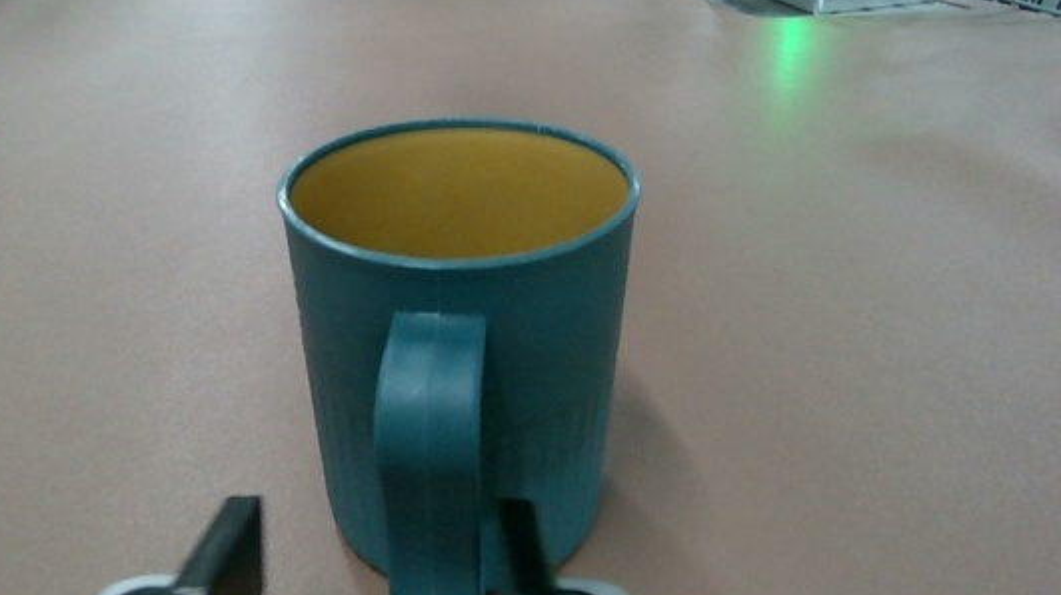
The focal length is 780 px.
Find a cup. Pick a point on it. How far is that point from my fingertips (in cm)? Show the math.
Where the fingertips would meet: at (379, 534), depth ≈ 16.4 cm
Cup: at (498, 414), depth ≈ 15.6 cm
Ahead = object depth - fingertip depth = 15.6 - 16.4 = -0.8 cm
Right of the fingertips ≈ 2.5 cm
Down from the fingertips ≈ -2.8 cm
Distance = √(ahead² + right² + down²) = √((-0.8)² + 2.5² + (-2.8)²) = 3.8 cm
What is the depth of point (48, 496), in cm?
21.9
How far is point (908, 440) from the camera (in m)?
0.229
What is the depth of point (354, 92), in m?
0.568
